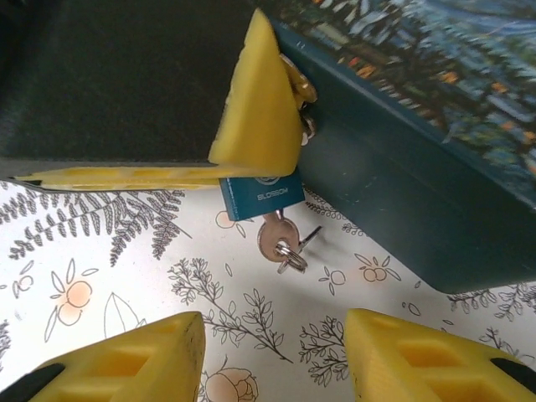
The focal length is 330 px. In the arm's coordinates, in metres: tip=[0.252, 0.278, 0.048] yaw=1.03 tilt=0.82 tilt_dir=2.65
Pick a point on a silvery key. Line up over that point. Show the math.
Silvery key: pixel (276, 239)
Spot straight below the gripper: (278, 326)
Error right in the image ≈ 0.000 m
Error up in the image ≈ 0.033 m
Image right, in the arm's axes = (cos(yaw), sin(yaw)) = (cos(1.03), sin(1.03)) = (0.515, 0.857)
Image up, in the arm's axes = (-sin(yaw), cos(yaw)) = (-0.857, 0.515)
Move = error right · image right + error up · image up = 0.000 · (0.515, 0.857) + 0.033 · (-0.857, 0.515) = (-0.028, 0.017) m
Target = tip + move = (0.252, 0.278) + (-0.028, 0.017) = (0.224, 0.295) m
Length of the move = √((-0.028)² + 0.017²) = 0.033 m
Lined up before moving (within 0.02 m)? 0.033 ≥ 0.02, so no
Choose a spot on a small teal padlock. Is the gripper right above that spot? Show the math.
Small teal padlock: pixel (262, 197)
Spot straight below the gripper: (278, 326)
Error right in the image ≈ -0.002 m
Error up in the image ≈ 0.034 m
Image right, in the arm's axes = (cos(yaw), sin(yaw)) = (cos(1.03), sin(1.03)) = (0.515, 0.857)
Image up, in the arm's axes = (-sin(yaw), cos(yaw)) = (-0.857, 0.515)
Move = error right · image right + error up · image up = -0.002 · (0.515, 0.857) + 0.034 · (-0.857, 0.515) = (-0.030, 0.016) m
Target = tip + move = (0.252, 0.278) + (-0.030, 0.016) = (0.222, 0.294) m
Length of the move = √((-0.030)² + 0.016²) = 0.034 m
Lined up (within 0.02 m)? 0.034 ≥ 0.02, so no
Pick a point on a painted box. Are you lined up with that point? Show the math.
Painted box: pixel (402, 167)
Spot straight below the gripper: (278, 326)
Error right in the image ≈ 0.034 m
Error up in the image ≈ 0.035 m
Image right, in the arm's axes = (cos(yaw), sin(yaw)) = (cos(1.03), sin(1.03)) = (0.515, 0.857)
Image up, in the arm's axes = (-sin(yaw), cos(yaw)) = (-0.857, 0.515)
Move = error right · image right + error up · image up = 0.034 · (0.515, 0.857) + 0.035 · (-0.857, 0.515) = (-0.012, 0.047) m
Target = tip + move = (0.252, 0.278) + (-0.012, 0.047) = (0.240, 0.325) m
Length of the move = √((-0.012)² + 0.047²) = 0.049 m
Lined up (within 0.02 m)? 0.049 ≥ 0.02, so no
